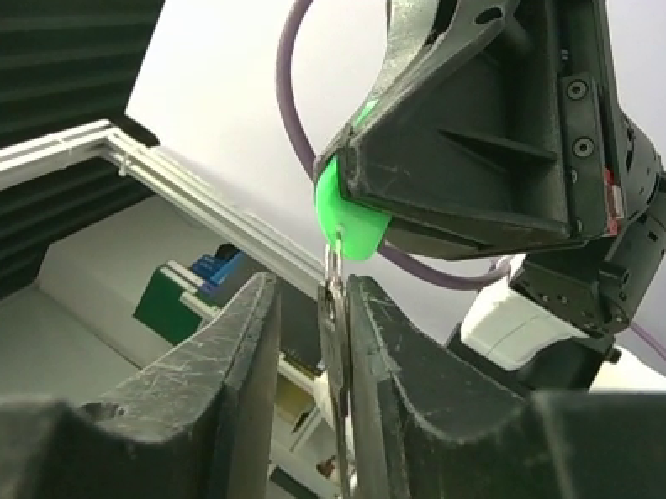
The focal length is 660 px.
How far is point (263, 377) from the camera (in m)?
0.091
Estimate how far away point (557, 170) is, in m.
0.191
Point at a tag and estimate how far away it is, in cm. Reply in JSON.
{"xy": [348, 220], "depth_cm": 14.4}
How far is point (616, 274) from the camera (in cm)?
30.0
